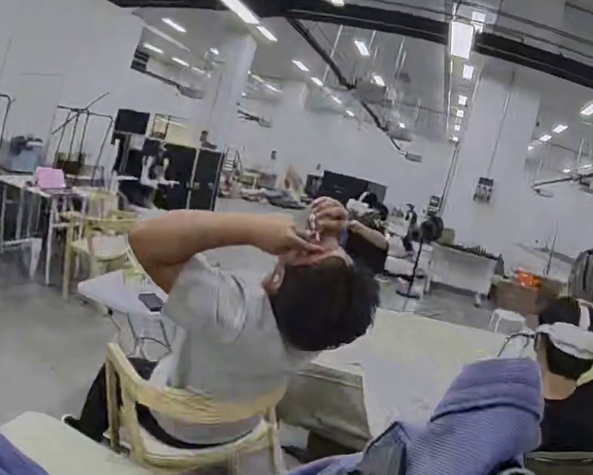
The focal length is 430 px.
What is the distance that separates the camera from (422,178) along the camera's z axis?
800.3 cm

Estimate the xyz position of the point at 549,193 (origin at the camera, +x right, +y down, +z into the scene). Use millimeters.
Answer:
(4510, -881, 6780)

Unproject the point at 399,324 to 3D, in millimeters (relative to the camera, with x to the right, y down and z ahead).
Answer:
(627, 546, 2586)

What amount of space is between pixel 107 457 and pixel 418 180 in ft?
25.392

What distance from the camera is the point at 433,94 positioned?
774.0cm

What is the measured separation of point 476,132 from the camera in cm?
580.0

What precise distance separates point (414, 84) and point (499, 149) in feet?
8.857

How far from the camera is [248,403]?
113.5 centimetres

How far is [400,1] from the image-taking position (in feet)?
19.799

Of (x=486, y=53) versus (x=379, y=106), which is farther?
(x=379, y=106)

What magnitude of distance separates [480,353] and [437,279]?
3.755m

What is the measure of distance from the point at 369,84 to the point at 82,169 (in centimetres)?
546.3

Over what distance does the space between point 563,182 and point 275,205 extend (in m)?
5.712

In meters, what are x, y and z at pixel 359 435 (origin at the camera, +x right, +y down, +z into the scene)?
(0.247, 0.904, 1.830)

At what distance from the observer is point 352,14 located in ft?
18.750

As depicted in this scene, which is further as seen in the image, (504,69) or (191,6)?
(191,6)

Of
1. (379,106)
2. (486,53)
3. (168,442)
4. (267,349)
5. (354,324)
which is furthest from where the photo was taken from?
(379,106)

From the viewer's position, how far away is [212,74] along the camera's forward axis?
8.599 metres

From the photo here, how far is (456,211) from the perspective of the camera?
5.910 meters

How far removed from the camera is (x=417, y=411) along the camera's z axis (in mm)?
1743

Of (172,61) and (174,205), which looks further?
(172,61)

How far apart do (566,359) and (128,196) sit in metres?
6.083

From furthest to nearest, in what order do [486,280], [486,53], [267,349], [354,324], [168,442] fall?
[486,280] → [486,53] → [168,442] → [267,349] → [354,324]
